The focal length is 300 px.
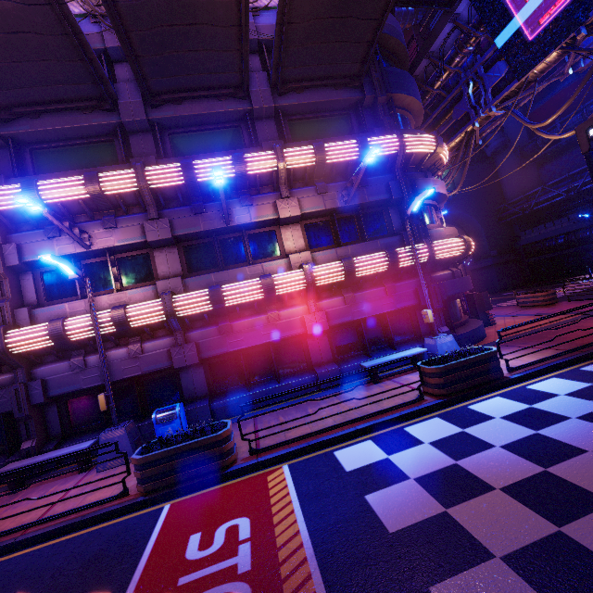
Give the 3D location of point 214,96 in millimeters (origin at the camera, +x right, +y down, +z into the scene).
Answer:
(-3291, -8013, 11898)

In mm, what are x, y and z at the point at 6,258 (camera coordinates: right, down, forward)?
(-9766, -1297, 10000)

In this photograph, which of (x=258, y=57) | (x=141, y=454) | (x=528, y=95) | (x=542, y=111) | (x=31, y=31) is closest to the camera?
(x=141, y=454)

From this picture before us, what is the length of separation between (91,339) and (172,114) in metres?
8.95

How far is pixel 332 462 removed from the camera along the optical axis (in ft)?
21.1

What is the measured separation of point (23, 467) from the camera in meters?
6.46

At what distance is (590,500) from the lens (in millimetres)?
3926

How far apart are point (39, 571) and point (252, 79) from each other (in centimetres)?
1558

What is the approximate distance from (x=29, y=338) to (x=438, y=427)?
39.4ft

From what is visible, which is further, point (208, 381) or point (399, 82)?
point (399, 82)

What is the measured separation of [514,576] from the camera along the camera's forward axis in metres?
3.21

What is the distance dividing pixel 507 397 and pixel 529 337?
604 centimetres

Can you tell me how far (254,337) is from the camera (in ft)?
36.9

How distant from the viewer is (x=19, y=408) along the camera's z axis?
375 inches

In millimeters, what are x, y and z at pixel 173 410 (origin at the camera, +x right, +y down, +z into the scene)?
(-3875, 3612, 9359)

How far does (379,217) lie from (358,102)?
5149 millimetres

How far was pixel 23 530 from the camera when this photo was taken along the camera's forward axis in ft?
20.7

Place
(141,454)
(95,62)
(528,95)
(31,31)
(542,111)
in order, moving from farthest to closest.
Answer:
1. (542,111)
2. (528,95)
3. (95,62)
4. (31,31)
5. (141,454)

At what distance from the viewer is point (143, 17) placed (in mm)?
8734

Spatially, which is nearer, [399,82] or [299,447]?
[299,447]

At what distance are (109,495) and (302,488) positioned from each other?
4781 millimetres

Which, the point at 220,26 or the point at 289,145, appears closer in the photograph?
the point at 220,26

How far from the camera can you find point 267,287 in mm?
10570
